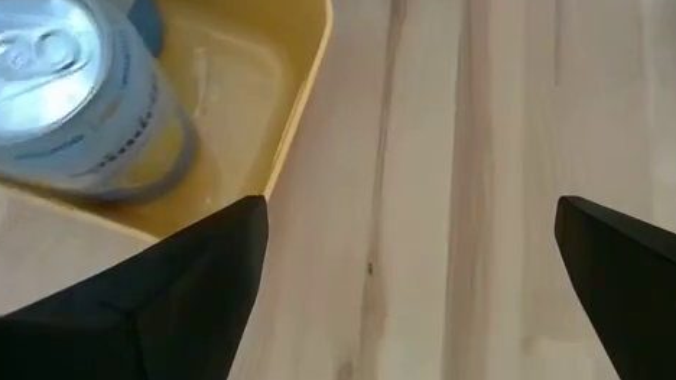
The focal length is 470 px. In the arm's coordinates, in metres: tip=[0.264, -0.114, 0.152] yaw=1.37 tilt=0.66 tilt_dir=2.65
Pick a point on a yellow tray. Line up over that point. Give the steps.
Yellow tray: at (296, 61)
Going straight down, the gripper lands at: (336, 249)
Gap right in the picture: about -0.027 m
Gap up in the picture: about 0.105 m
Picture right, in the arm's axes = (cos(yaw), sin(yaw)) = (cos(1.37), sin(1.37)) = (0.199, 0.980)
Picture up, in the arm's axes = (-sin(yaw), cos(yaw)) = (-0.980, 0.199)
Move = gap right * picture right + gap up * picture up = -0.027 * (0.199, 0.980) + 0.105 * (-0.980, 0.199) = (-0.108, -0.006) m
New position = tip + move = (0.264, -0.114) + (-0.108, -0.006) = (0.156, -0.120) m
Distance to move = sqrt((-0.108)^2 + (-0.006)^2) = 0.108 m
Already lined up (within 0.02 m)? 0.108 >= 0.02, so no
